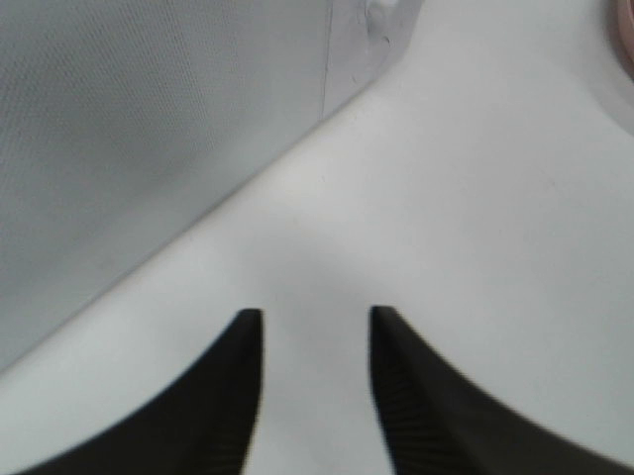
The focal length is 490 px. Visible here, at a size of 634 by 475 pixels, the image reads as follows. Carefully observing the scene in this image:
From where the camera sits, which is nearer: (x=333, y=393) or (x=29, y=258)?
(x=29, y=258)

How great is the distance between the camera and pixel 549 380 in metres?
0.312

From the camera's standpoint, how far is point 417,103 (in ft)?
1.305

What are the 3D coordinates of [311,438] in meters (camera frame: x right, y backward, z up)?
(-0.002, -0.296, -0.134)

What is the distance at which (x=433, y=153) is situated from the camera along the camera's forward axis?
379 millimetres

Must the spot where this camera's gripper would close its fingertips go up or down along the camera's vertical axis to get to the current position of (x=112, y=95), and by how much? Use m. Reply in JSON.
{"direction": "up", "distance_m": 0.077}

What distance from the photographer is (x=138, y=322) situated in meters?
0.322

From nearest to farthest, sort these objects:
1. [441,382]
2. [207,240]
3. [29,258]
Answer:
[441,382] < [29,258] < [207,240]

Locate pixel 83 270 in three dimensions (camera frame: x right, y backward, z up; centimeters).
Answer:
(-12.2, -26.0, -2.9)

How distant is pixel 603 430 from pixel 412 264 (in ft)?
0.497

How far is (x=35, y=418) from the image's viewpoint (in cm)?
29.8

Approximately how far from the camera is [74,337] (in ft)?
0.992

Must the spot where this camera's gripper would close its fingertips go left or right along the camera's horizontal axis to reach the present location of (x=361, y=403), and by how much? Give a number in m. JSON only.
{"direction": "right", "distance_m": 0.028}

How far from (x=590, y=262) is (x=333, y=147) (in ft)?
0.659

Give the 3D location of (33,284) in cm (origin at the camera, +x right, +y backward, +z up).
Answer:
(-13.2, -23.1, -3.2)

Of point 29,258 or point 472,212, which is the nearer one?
point 29,258

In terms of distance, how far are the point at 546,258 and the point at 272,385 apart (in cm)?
20.7

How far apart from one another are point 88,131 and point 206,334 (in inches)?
6.75

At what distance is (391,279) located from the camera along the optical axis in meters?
0.338

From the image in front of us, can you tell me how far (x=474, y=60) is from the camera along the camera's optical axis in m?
0.417

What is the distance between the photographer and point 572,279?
0.340 m

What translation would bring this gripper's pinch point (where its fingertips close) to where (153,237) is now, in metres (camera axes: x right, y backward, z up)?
(-0.097, -0.173, 0.018)

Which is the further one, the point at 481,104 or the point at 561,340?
the point at 481,104

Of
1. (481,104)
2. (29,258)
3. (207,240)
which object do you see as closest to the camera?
(29,258)

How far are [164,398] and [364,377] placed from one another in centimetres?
24.9

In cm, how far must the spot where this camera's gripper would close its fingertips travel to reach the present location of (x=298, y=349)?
20.4

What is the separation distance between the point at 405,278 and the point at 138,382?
18.6cm
